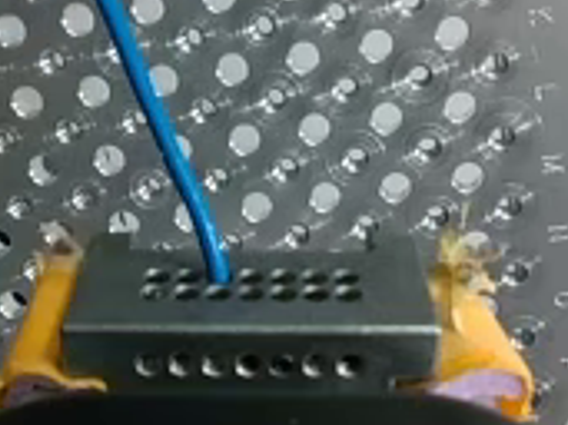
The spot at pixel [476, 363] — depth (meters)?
0.124 m

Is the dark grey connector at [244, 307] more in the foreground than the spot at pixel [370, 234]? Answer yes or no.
yes

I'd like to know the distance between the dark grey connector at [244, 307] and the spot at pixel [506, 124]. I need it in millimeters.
162 mm

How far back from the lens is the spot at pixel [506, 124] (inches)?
10.6 in

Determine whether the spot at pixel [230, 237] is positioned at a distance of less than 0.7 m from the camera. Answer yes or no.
yes

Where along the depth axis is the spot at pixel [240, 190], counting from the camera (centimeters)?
28.2 cm

